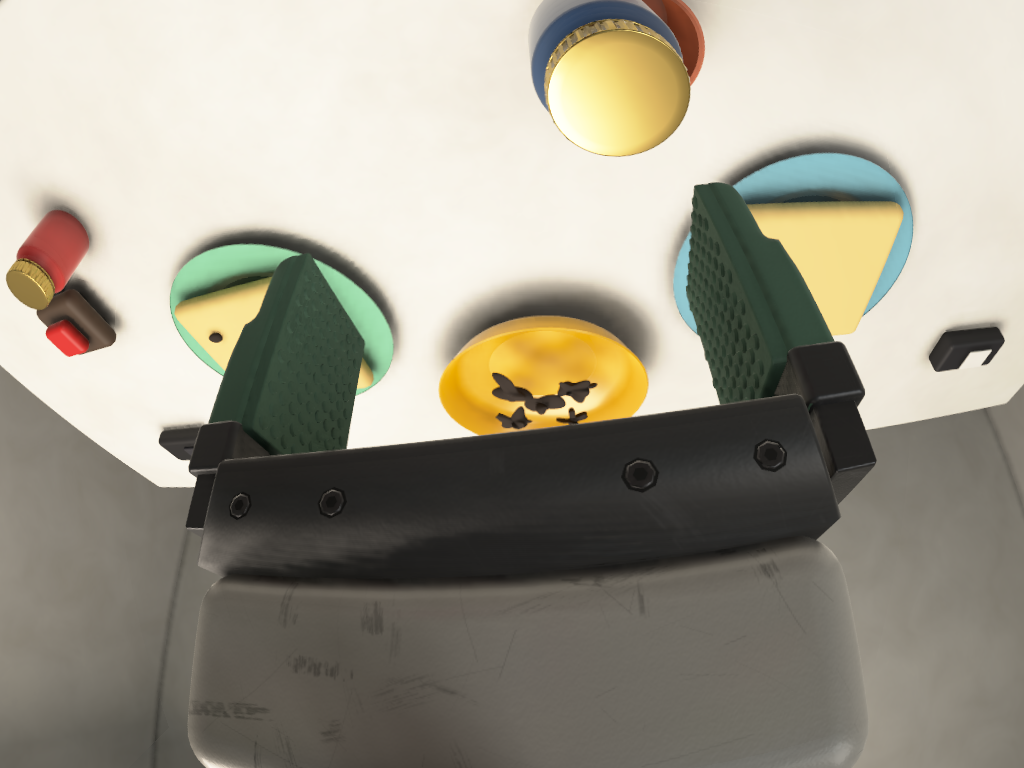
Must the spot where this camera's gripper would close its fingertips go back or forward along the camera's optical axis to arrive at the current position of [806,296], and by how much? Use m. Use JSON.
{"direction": "back", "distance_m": 0.047}

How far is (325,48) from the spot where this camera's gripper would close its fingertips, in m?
0.337

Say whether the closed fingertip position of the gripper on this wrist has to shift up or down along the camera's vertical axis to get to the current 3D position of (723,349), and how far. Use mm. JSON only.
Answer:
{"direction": "down", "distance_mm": 22}

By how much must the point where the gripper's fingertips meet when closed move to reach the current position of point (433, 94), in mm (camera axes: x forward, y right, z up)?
(235, -62, 205)

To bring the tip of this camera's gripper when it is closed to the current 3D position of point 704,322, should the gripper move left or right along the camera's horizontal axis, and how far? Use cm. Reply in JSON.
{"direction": "right", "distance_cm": 4.8}

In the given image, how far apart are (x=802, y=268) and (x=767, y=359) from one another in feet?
1.526

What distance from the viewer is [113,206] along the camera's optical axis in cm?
41.7

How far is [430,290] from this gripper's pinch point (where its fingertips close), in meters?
0.439

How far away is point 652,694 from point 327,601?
0.042 metres

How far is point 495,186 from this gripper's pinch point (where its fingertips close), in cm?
34.8

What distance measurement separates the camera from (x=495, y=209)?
1.517 feet

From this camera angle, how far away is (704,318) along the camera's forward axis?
0.119 m

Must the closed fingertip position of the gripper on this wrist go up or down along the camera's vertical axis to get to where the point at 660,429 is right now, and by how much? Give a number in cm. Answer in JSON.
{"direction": "down", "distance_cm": 3.6}

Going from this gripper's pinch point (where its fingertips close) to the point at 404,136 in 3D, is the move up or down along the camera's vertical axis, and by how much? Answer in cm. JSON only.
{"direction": "up", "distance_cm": 18.3}

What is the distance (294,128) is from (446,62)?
0.147 m

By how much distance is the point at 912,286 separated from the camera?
51.6 cm

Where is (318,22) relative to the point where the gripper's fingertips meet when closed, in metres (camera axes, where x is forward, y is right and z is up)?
(0.173, -0.147, 0.248)

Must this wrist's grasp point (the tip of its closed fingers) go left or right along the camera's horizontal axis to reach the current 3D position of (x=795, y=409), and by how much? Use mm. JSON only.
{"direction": "right", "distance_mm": 41}

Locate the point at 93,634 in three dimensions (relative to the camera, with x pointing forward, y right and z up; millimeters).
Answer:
(1780, -2182, -1306)

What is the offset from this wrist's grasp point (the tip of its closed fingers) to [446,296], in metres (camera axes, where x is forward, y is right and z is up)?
(0.432, -0.072, 0.068)
